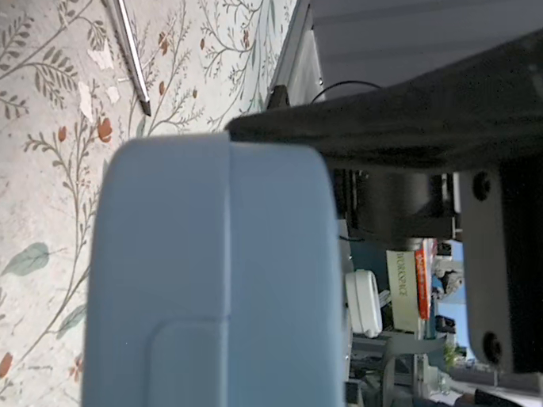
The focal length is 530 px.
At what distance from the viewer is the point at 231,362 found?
0.246ft

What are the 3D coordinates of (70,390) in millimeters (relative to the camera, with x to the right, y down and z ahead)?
(-83, 72, 214)

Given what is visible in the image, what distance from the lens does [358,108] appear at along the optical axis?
0.110m

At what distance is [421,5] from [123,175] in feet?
2.154

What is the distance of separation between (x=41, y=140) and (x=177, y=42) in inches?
5.56

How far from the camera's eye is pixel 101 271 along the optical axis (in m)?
0.073

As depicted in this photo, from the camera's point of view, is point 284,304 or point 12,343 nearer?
point 284,304

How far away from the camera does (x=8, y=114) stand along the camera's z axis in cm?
17.5

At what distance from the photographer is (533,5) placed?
648 mm

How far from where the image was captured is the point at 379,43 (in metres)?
0.708

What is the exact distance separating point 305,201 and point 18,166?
0.137 m

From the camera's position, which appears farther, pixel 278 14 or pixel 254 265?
pixel 278 14

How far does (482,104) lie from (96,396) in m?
0.083

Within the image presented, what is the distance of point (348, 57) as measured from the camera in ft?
2.390

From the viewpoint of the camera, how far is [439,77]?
107 mm

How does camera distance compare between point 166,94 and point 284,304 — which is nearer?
point 284,304

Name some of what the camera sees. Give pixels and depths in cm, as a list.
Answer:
- alarm [210,377]: 7.4 cm

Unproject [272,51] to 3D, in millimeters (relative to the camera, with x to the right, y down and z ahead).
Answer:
(-2, -136, 508)
